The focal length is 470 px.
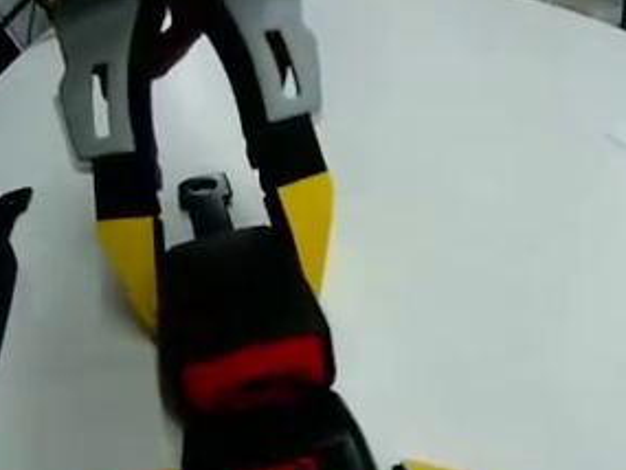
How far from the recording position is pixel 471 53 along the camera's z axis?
0.478 meters

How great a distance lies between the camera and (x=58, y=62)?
1.975ft

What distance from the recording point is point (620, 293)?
0.577ft

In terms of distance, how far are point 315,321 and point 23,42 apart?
107.0 cm

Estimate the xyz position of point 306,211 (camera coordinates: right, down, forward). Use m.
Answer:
(-0.002, -0.008, 0.166)

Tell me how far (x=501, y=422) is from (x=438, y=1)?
0.878 m

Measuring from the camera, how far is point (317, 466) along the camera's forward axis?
0.327ft

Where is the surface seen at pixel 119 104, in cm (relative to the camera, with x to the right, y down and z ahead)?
(-6.5, -4.6, 14.5)

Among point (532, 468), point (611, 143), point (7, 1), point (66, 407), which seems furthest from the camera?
point (7, 1)

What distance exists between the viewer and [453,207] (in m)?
0.230

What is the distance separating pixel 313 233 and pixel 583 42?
0.674 meters

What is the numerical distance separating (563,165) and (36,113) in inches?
18.68

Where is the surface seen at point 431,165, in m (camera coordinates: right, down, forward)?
(0.070, -0.041, 0.265)

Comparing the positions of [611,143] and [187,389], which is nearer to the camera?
[187,389]

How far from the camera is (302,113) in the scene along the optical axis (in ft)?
0.532

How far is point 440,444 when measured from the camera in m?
0.129

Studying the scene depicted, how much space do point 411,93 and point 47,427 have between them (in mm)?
345

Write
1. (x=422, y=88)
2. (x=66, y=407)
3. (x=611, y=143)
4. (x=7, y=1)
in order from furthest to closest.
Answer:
(x=7, y=1), (x=422, y=88), (x=611, y=143), (x=66, y=407)

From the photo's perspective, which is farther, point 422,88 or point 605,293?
point 422,88

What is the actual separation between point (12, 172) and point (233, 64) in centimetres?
24.3

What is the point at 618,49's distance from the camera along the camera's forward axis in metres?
0.597

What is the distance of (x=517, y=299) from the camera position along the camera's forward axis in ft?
0.581

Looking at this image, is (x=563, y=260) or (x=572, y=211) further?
(x=572, y=211)
